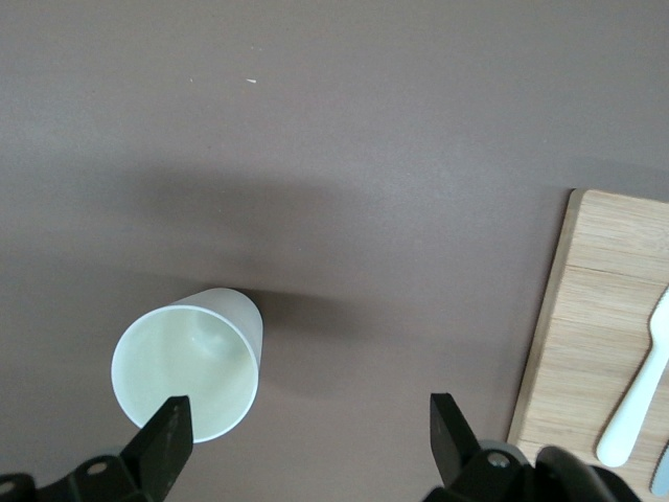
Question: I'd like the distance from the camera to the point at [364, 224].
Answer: 11 inches

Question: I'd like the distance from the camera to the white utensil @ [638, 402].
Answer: 11 inches

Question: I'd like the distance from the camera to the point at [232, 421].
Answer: 9 inches

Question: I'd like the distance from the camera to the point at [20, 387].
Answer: 12 inches

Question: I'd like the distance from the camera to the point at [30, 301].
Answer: 11 inches

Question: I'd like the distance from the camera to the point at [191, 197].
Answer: 11 inches

